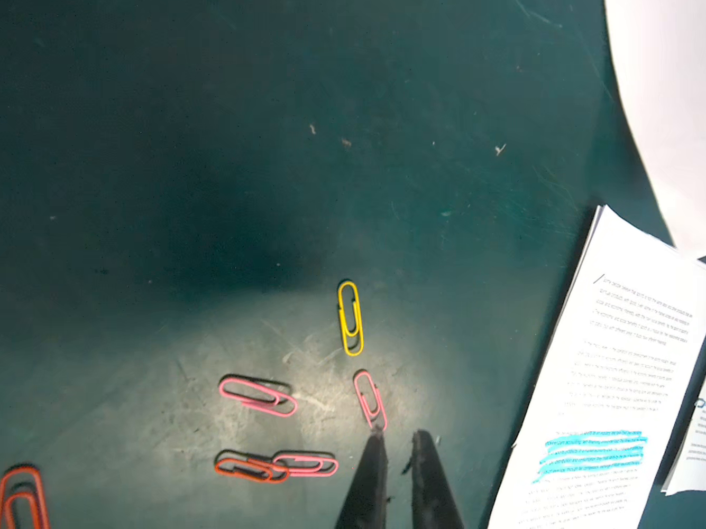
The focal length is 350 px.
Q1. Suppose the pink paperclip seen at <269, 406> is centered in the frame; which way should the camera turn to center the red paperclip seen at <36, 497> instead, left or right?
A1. left

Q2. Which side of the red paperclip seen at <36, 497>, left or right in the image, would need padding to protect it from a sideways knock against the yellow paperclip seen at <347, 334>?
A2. right

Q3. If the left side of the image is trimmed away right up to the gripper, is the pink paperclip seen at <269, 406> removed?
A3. yes

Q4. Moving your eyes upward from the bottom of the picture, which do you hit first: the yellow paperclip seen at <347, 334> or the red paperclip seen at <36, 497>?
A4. the red paperclip

